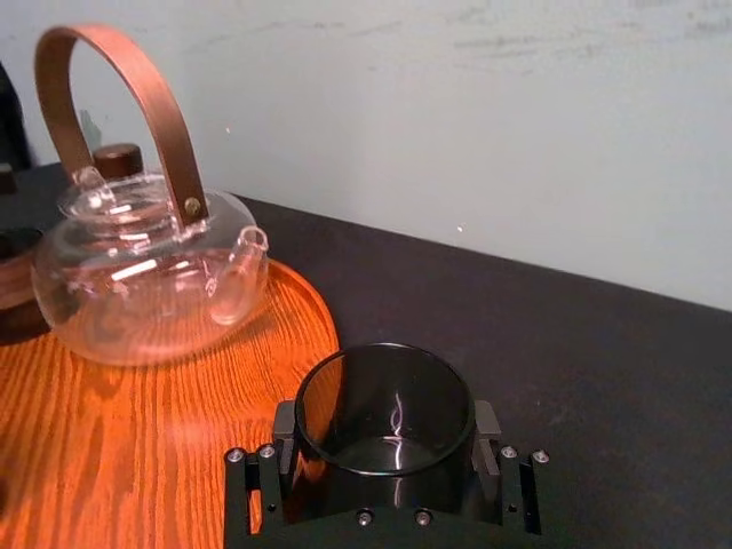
Operator: Range to point (24, 71)? A rough figure will do.
Robot: That's 74 cm.
Operator: Tell me which of point (193, 490) and point (249, 388) sits nearer to the lens.
Robot: Point (193, 490) is closer to the camera.
Operator: point (102, 231) vs point (40, 321), which is further away
Robot: It's point (40, 321).
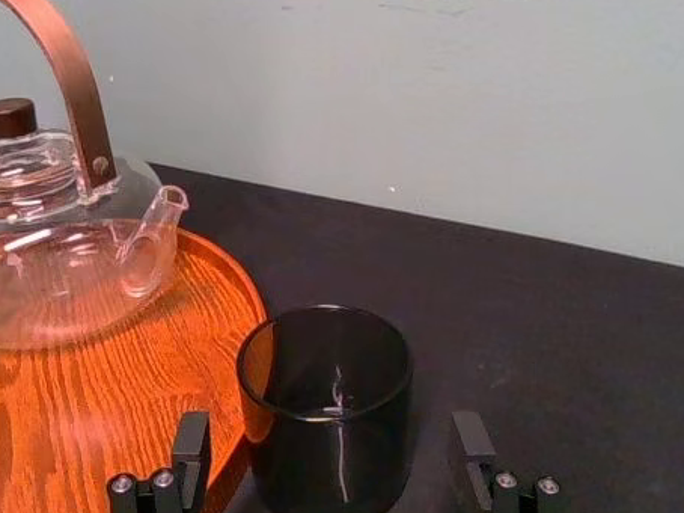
Operator: Range to point (246, 148)? A rough figure will do.
Robot: That's 50 cm.
Operator: Tell me which of point (190, 486) and point (454, 183) sits nearer to the lens.
Robot: Point (190, 486) is closer to the camera.
Operator: point (42, 97) vs point (653, 267), which is further away
Robot: It's point (42, 97).
